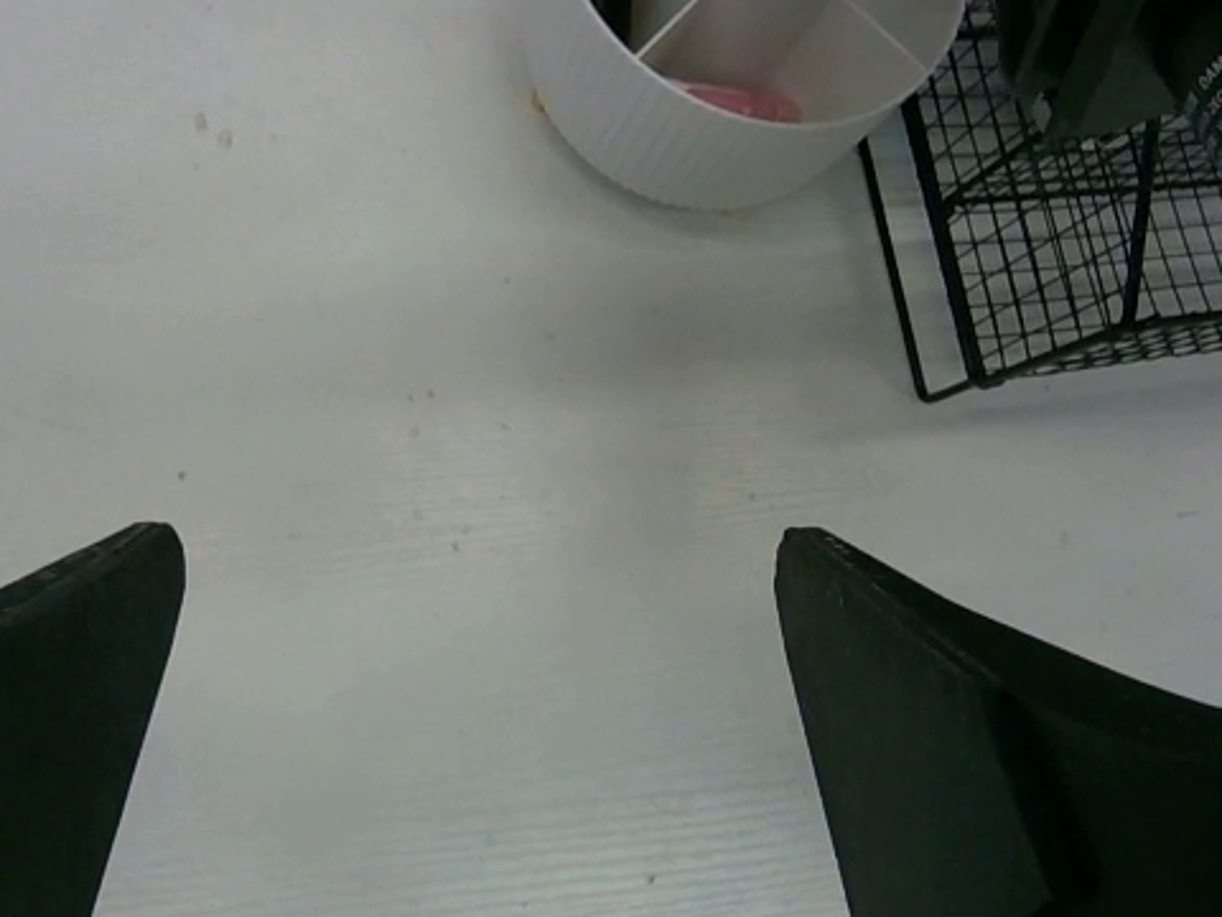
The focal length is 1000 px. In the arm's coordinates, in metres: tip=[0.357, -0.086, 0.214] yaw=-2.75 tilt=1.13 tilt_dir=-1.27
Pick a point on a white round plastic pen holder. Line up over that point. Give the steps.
White round plastic pen holder: at (851, 62)
Where the gripper would land: (397, 619)
Offset right in the picture ≈ 0.150 m
Offset up in the picture ≈ 0.188 m
Picture right, in the arm's axes = (cos(yaw), sin(yaw)) = (cos(-2.75), sin(-2.75)) = (-0.924, -0.382)
Picture up, in the arm's axes = (-sin(yaw), cos(yaw)) = (0.382, -0.924)
Move = offset right × picture right + offset up × picture up = 0.150 × (-0.924, -0.382) + 0.188 × (0.382, -0.924) = (-0.067, -0.231) m
Goal = tip + move = (0.357, -0.086) + (-0.067, -0.231) = (0.290, -0.317) m
Distance to move = √((-0.067)² + (-0.231)²) = 0.241 m
Lined up before moving (within 0.02 m)? 0.241 ≥ 0.02, so no
